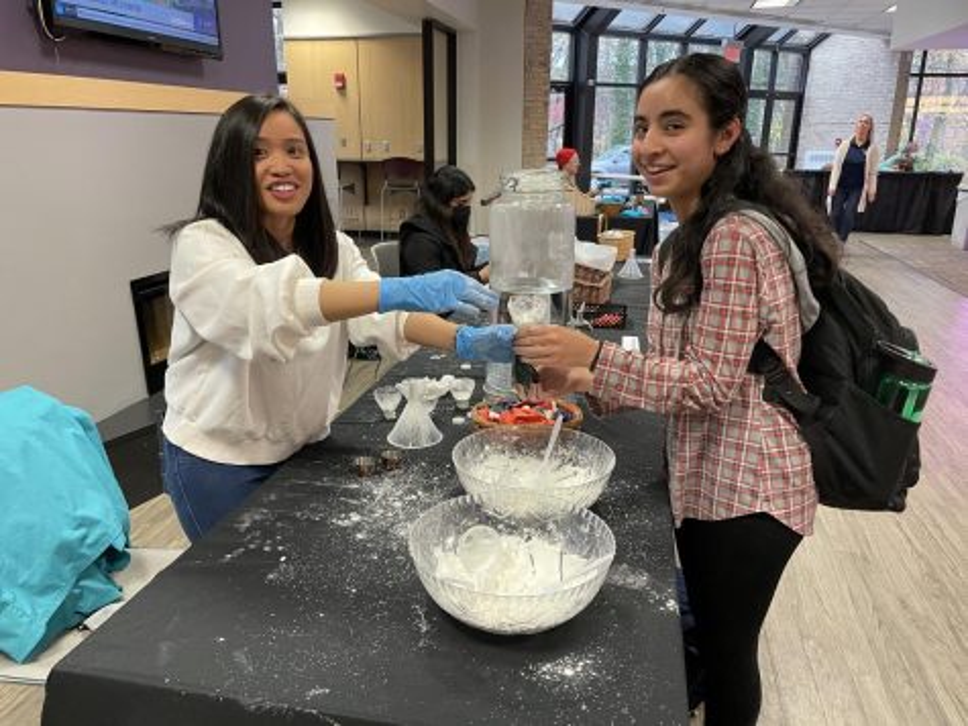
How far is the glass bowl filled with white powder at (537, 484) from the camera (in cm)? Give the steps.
Endpoints: (452, 462), (616, 462)
Real size ≈ 31.3 cm
Apparent size = 616 - 452 = 164 px
Focal length ≈ 690 px
Depth = focal length × real size / apparent size = 690 × 31.3 / 164 = 131.7 cm
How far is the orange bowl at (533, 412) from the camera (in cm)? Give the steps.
Endpoints: (470, 412), (583, 415)
Real size ≈ 25.7 cm
Apparent size = √((583 - 470)² + (415 - 412)²) = 113 px
Depth = focal length × real size / apparent size = 690 × 25.7 / 113 = 156.9 cm
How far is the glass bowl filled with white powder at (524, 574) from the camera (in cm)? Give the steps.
Endpoints: (406, 537), (613, 561)
Real size ≈ 31.0 cm
Apparent size = √((613 - 406)² + (561 - 537)²) = 208 px
Depth = focal length × real size / apparent size = 690 × 31.0 / 208 = 102.8 cm
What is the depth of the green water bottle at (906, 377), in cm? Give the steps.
Endpoints: (907, 348), (907, 421)
Real size ≈ 12.7 cm
Apparent size = 421 - 348 = 73 px
Depth = focal length × real size / apparent size = 690 × 12.7 / 73 = 120.0 cm
